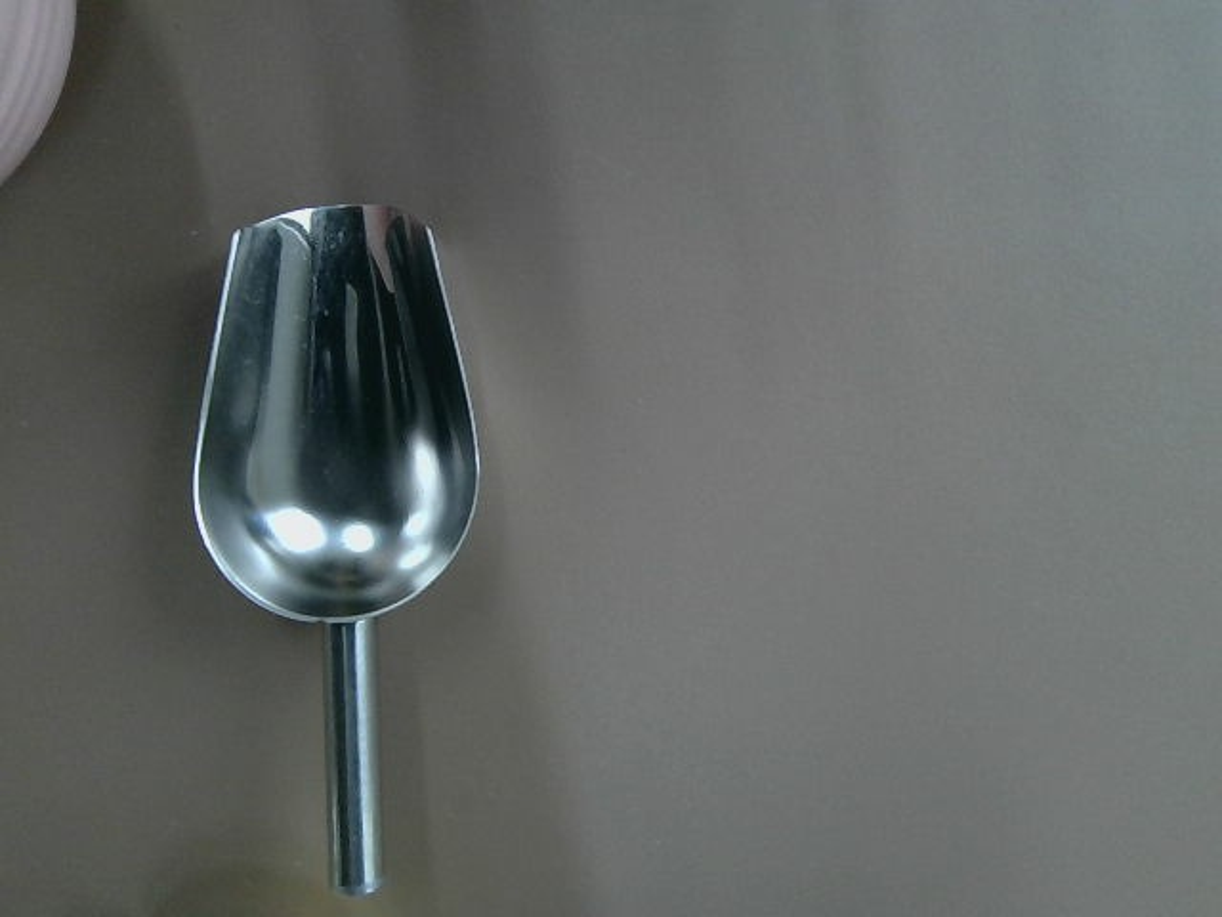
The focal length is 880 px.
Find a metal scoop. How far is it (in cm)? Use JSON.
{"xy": [337, 459], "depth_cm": 30.8}
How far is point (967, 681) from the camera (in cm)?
34.8
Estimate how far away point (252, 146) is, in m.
0.326
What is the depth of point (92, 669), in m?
0.355
